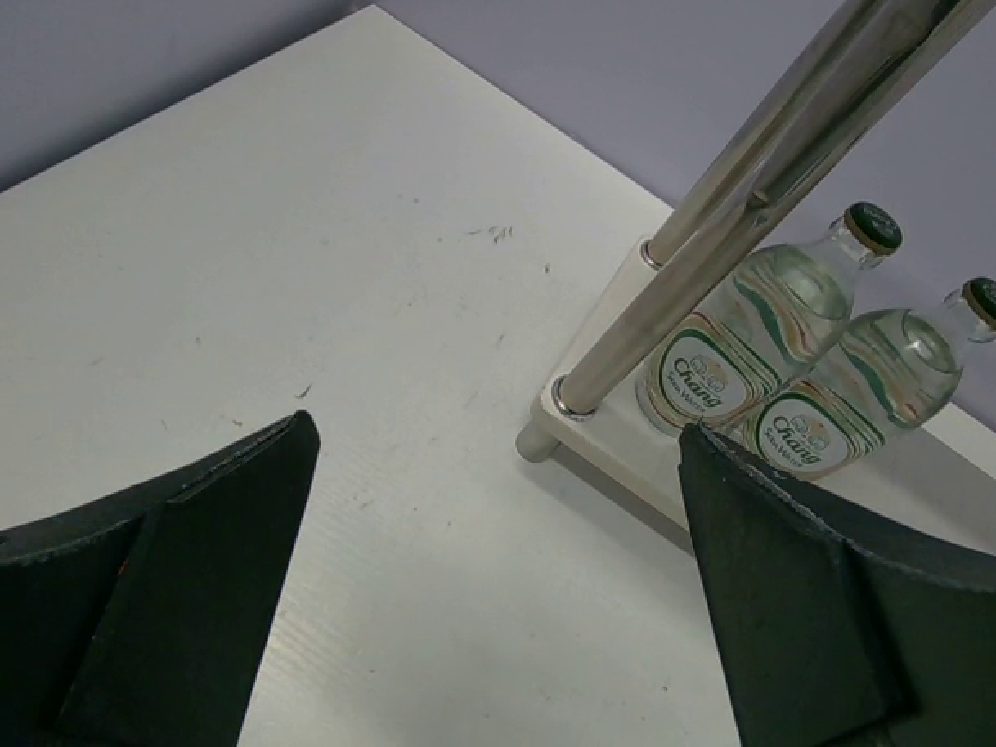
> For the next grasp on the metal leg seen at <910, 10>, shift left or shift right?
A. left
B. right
B. right
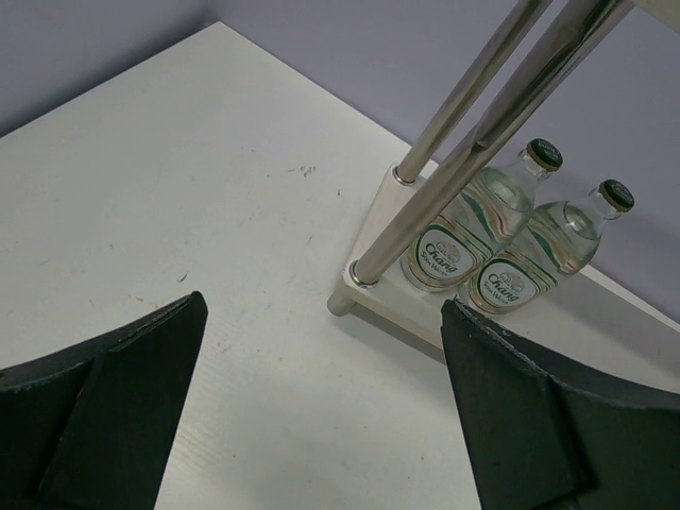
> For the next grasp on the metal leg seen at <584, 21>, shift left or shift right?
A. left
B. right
B. right
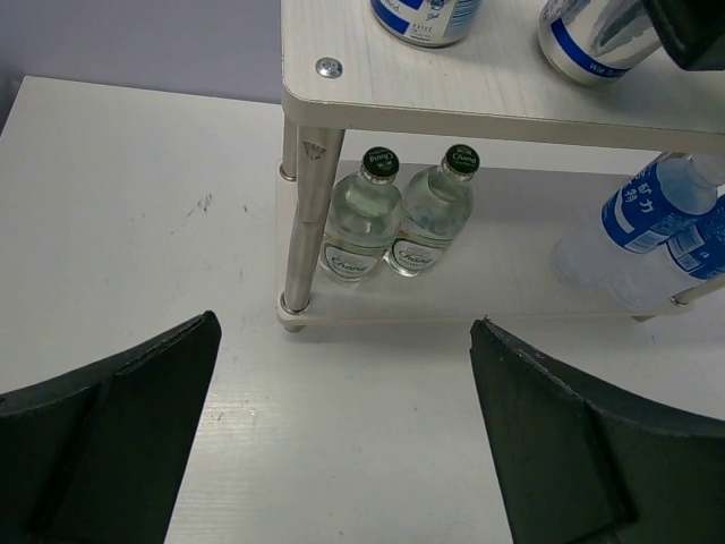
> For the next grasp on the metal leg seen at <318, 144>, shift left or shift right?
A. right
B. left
B. left
